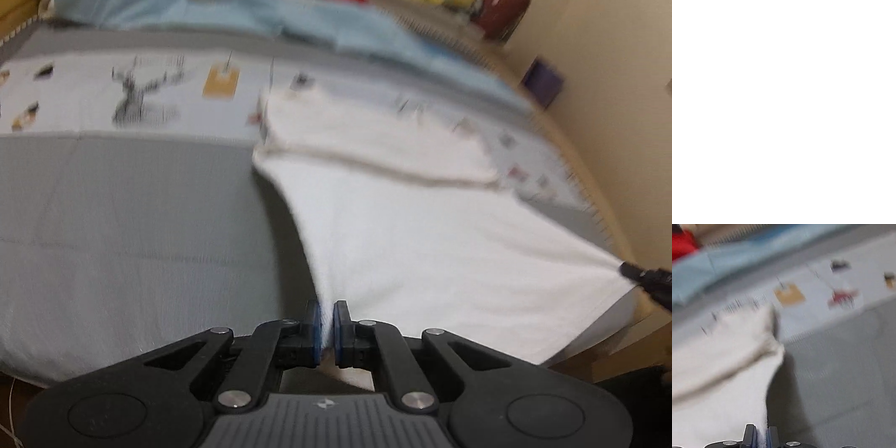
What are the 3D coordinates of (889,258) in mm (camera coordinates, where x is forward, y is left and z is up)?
(631, -287, 218)

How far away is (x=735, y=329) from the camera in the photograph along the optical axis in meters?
0.60

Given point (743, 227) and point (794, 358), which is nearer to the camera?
point (794, 358)

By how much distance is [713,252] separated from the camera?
2.920 feet

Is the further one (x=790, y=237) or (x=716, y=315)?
(x=790, y=237)

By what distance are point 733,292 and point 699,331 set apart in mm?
181

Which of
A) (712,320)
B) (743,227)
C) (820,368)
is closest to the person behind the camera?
(820,368)

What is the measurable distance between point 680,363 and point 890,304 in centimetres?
49.0

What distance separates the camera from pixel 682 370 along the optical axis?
0.55 m

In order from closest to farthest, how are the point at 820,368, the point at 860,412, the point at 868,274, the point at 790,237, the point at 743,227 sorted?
the point at 860,412 → the point at 820,368 → the point at 868,274 → the point at 790,237 → the point at 743,227

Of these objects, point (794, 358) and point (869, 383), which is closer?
point (869, 383)

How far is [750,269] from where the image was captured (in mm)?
878

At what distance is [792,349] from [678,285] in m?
0.62

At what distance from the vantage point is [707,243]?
1.37 meters

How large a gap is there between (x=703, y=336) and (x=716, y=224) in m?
0.97

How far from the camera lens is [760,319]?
1.894ft

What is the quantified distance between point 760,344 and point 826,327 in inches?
5.28

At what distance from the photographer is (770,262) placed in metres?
0.87

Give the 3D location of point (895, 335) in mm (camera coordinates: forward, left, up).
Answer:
(414, -194, 6)

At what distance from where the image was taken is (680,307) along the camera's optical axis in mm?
876

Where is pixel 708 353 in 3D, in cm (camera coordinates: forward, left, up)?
(56.5, 17.1, -3.8)

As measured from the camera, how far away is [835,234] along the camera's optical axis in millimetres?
896

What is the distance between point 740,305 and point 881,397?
47.8 centimetres
